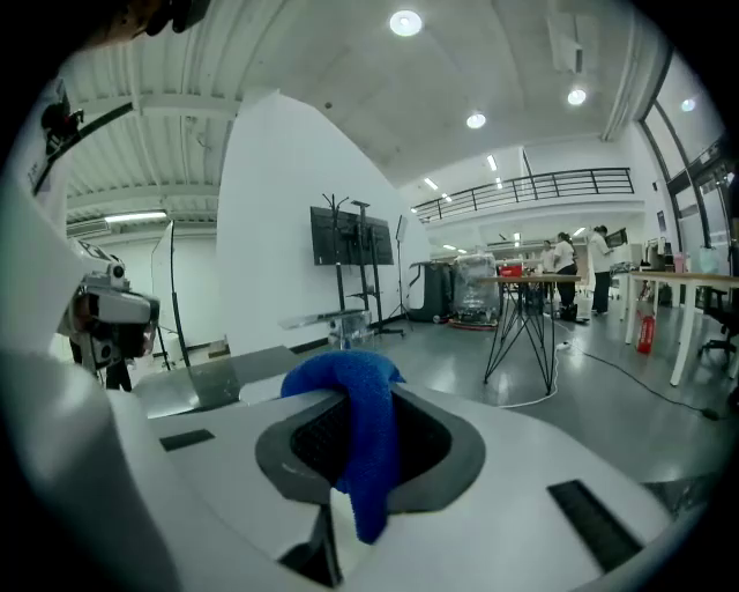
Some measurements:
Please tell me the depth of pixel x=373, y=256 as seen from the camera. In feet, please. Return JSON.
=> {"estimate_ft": 7.0}
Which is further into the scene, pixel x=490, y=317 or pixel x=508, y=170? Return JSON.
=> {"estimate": "pixel x=508, y=170"}
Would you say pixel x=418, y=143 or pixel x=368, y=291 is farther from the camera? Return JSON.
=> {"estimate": "pixel x=418, y=143"}
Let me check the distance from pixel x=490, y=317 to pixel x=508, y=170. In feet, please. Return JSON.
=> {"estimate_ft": 22.7}
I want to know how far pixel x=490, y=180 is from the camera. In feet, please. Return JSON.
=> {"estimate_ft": 19.1}
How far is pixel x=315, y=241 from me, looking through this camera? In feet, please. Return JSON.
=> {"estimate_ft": 5.9}
